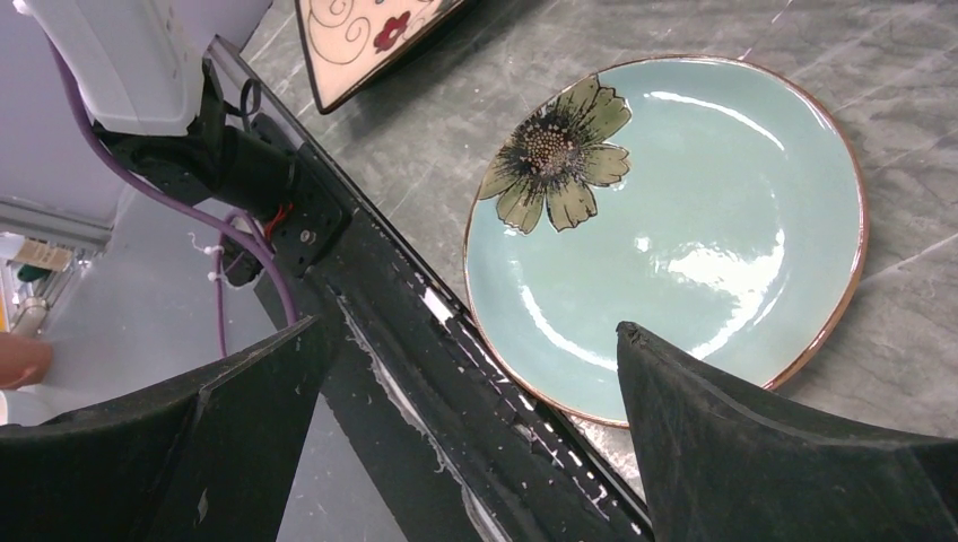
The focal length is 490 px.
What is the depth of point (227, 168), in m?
0.38
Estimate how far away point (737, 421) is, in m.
0.08
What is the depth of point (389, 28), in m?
0.39
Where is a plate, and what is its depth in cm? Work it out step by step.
Position in the image: (670, 217)
Opposite edges: (467, 285), (861, 184)
Span in pixels = sqrt((861 - 467)^2 + (285 - 184)^2) = 407 px
True span ≈ 19.7 cm
Distance from the camera = focal length * true span / span in pixels = 490 * 19.7 / 407 = 23.7 cm
